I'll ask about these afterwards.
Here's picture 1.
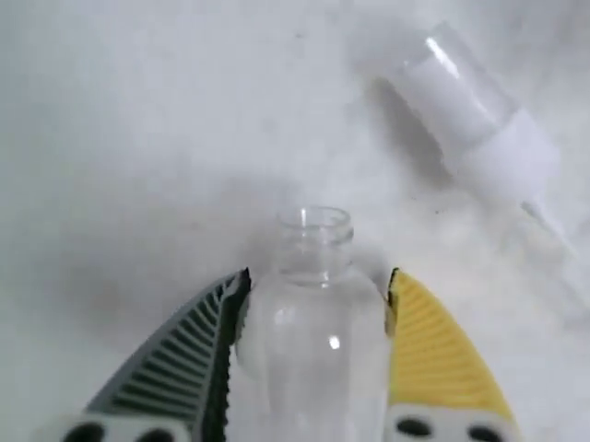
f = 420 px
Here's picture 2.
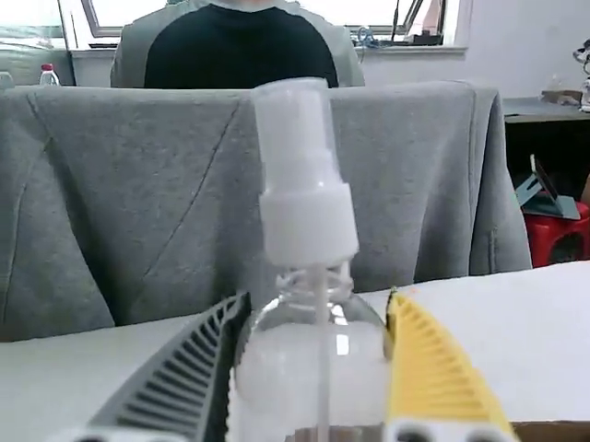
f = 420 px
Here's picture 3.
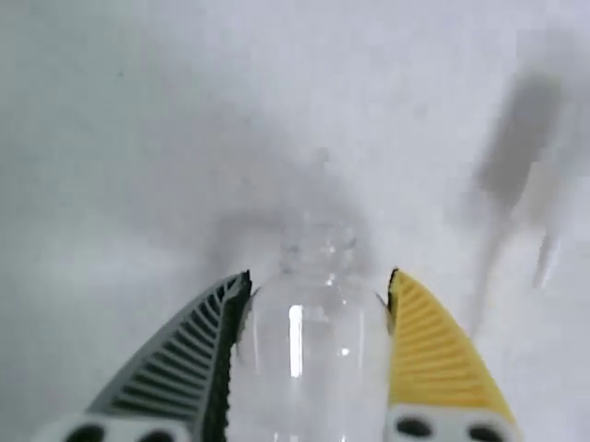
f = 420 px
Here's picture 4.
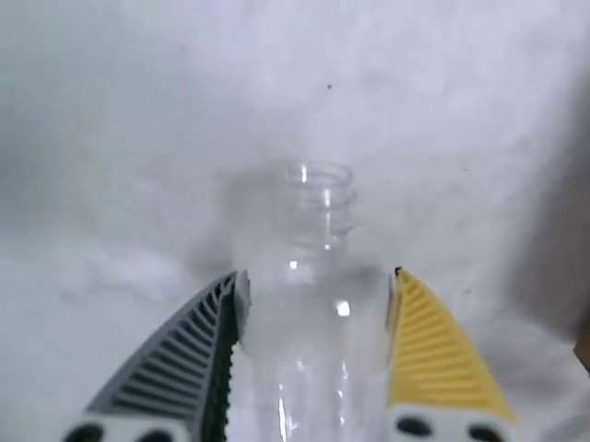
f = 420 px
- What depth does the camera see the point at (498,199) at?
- It's 12.1cm away.
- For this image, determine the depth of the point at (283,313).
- 13.0cm from the camera.
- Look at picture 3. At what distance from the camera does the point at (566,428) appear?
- It's 15.2cm away.
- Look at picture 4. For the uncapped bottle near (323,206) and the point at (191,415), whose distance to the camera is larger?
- The uncapped bottle near (323,206) is more distant.
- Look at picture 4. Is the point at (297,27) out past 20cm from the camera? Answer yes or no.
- No
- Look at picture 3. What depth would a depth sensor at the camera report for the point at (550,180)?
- It's 12.6cm away.
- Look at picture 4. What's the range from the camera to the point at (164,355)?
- I'd say 9.2cm.
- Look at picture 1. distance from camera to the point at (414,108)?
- That's 11.1cm.
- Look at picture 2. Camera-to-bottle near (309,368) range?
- Somewhere near 9.9cm.
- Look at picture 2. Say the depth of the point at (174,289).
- It's 37.4cm away.
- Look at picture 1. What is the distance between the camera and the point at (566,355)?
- 13.3cm or so.
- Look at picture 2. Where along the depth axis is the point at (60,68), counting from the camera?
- 141.4cm, roughly.
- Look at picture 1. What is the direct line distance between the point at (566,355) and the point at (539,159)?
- ~7.1cm
